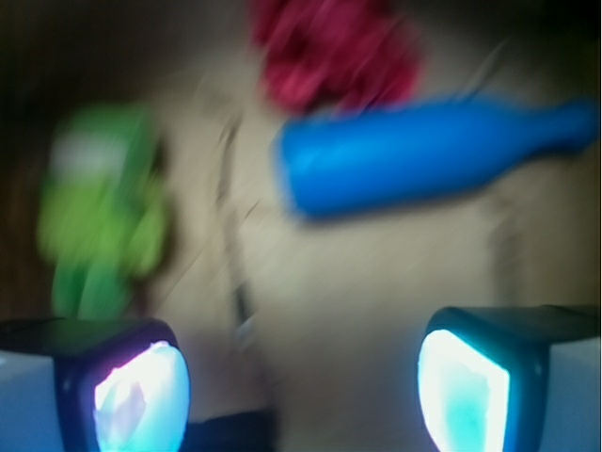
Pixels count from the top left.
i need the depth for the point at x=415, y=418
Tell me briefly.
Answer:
4.6 inches, roughly.
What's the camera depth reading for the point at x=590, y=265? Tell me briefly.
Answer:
Somewhere near 4.4 inches.
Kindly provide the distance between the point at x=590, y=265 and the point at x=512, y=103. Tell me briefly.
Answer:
Estimated: 2.9 inches.
